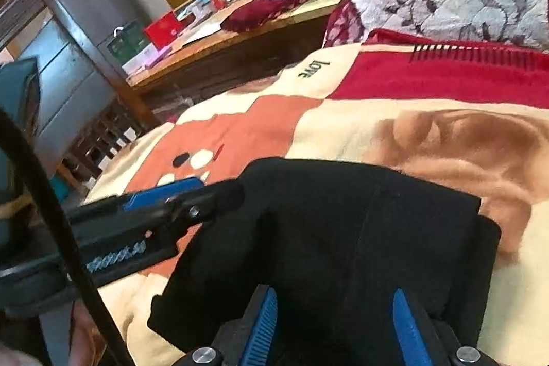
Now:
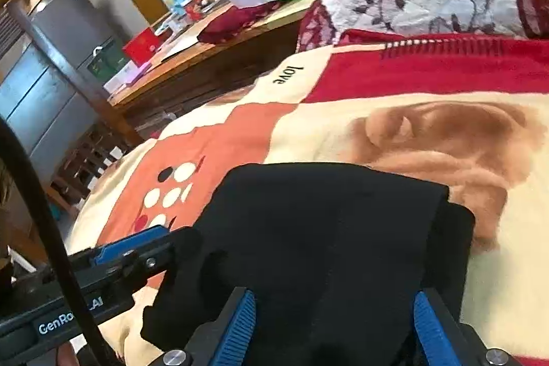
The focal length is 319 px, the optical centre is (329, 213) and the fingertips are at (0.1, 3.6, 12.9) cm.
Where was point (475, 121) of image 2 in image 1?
[504, 133]
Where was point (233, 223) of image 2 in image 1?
[255, 217]
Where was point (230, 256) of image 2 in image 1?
[249, 251]
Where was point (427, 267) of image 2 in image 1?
[454, 279]
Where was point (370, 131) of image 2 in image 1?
[398, 134]
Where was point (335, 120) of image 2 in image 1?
[361, 119]
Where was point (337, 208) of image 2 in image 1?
[362, 209]
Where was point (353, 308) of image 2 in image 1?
[379, 315]
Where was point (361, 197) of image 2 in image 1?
[388, 200]
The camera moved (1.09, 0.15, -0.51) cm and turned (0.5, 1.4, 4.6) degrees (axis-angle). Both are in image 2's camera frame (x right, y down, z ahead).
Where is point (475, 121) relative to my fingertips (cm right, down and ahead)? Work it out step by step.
Same point in image 1: (504, 133)
Lens distortion: too large to triangulate
Estimated depth ≈ 23.5 cm
Right of the camera ≈ 12.0 cm
Down from the camera ≈ -7.6 cm
Offset = (right, down, depth) − fingertips = (12.0, -7.6, 23.5) − (0.1, 3.6, 12.9) = (11.9, -11.2, 10.6) cm
If I closed now, would that point be between the fingertips? no
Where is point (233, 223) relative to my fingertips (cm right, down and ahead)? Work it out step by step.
Same point in image 1: (255, 217)
Lens distortion: too large to triangulate
Estimated depth ≈ 20.0 cm
Right of the camera ≈ -6.3 cm
Down from the camera ≈ 0.7 cm
Offset = (right, down, depth) − fingertips = (-6.3, 0.7, 20.0) − (0.1, 3.6, 12.9) = (-6.4, -2.9, 7.1) cm
If I closed now, would that point be between the fingertips? no
